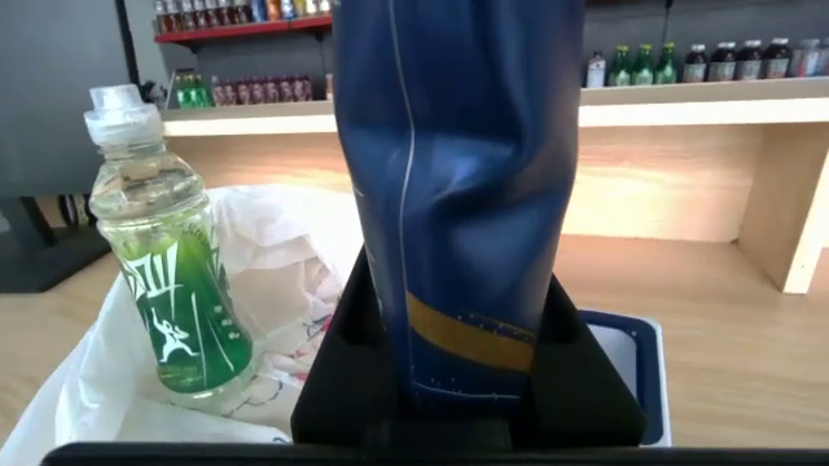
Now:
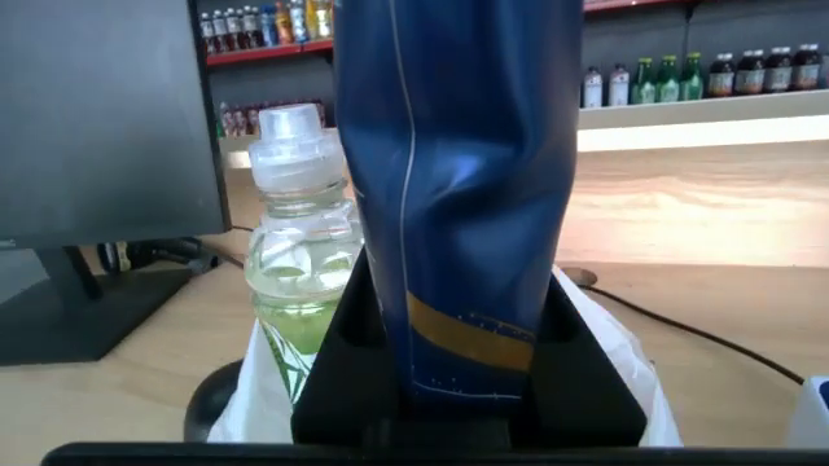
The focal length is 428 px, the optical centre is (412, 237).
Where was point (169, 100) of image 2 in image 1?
[101, 74]
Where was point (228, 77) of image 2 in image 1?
[218, 51]
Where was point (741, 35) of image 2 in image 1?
[715, 27]
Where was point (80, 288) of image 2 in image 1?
[38, 236]
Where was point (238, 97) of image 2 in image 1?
[228, 72]
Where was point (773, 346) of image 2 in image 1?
[576, 298]
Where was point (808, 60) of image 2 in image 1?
[777, 54]
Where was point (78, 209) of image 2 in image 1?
[29, 165]
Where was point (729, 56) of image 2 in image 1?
[702, 47]
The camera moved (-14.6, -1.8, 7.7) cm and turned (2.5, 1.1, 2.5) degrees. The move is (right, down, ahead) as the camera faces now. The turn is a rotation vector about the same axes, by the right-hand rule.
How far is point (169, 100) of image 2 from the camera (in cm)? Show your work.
In image 1: (101, 74)
Lens distortion: small
With the camera's turn undone = (101, 74) rotated by (-2.5, -1.1, -2.5) degrees = (87, 107)
Shift in x = 87 - 169 = -82 px
Pixels from centre = 87 - 412 = -325 px
Depth = (focal length * move right - pixels from centre * move ahead) / shift = (428 * (-14.6) - (-325) * 7.7) / (-82) = (-6248.8 - (-2502.5)) / (-82) = -3746.3 / (-82) = 45.7 cm
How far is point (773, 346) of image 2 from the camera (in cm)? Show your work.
In image 1: (576, 298)
Lens distortion: small
With the camera's turn undone = (576, 298) rotated by (-2.5, -1.1, -2.5) degrees = (571, 310)
Shift in x = 571 - 773 = -202 px
Pixels from centre = 571 - 412 = 159 px
Depth = (focal length * move right - pixels from centre * move ahead) / shift = (428 * (-14.6) - 159 * 7.7) / (-202) = (-6248.8 - 1224.3) / (-202) = -7473.1 / (-202) = 37.0 cm
